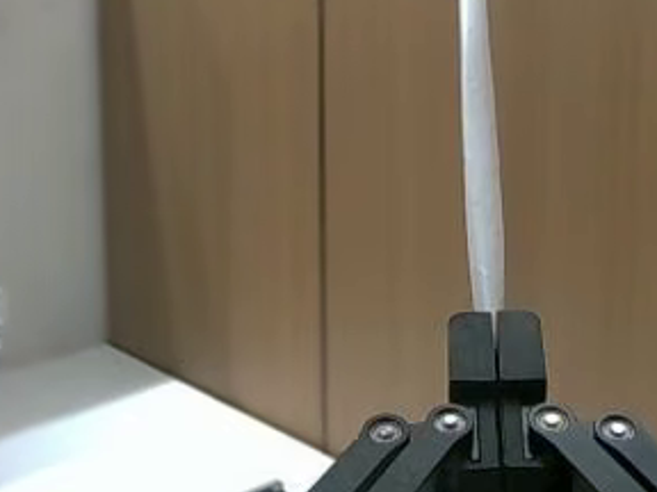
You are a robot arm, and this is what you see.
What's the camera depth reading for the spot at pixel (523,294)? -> The spot at pixel (523,294) sits about 0.566 meters away.
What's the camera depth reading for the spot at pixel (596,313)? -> The spot at pixel (596,313) sits about 0.525 meters away.
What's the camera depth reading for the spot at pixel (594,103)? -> The spot at pixel (594,103) sits about 0.497 meters away.
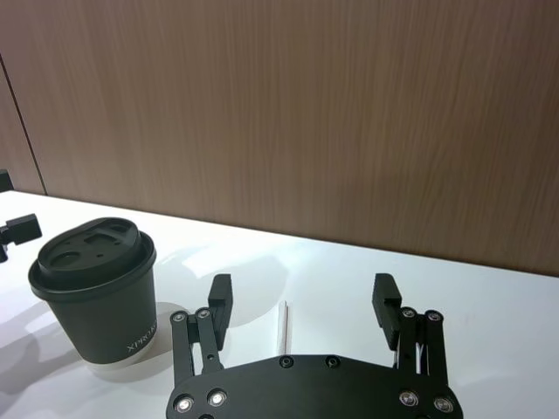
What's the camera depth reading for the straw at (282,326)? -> The straw at (282,326) sits about 0.323 meters away.
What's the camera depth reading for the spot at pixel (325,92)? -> The spot at pixel (325,92) sits about 0.379 meters away.
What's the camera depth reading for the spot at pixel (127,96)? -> The spot at pixel (127,96) sits about 0.471 meters away.
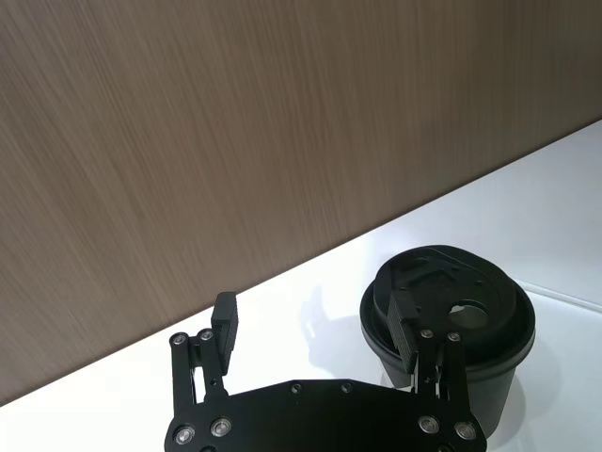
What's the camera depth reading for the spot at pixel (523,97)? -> The spot at pixel (523,97) sits about 0.502 meters away.
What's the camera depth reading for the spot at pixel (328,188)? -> The spot at pixel (328,188) sits about 0.423 meters away.
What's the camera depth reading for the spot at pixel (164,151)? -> The spot at pixel (164,151) sits about 0.332 meters away.
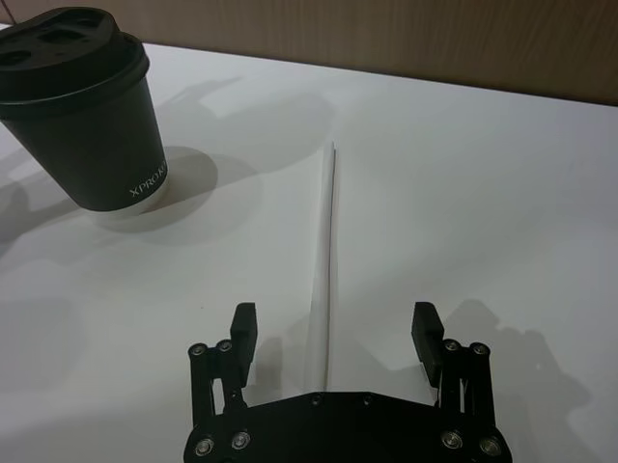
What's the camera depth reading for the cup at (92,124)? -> The cup at (92,124) sits about 0.192 meters away.
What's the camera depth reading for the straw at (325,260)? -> The straw at (325,260) sits about 0.227 meters away.
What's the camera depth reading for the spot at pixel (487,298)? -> The spot at pixel (487,298) sits about 0.207 meters away.
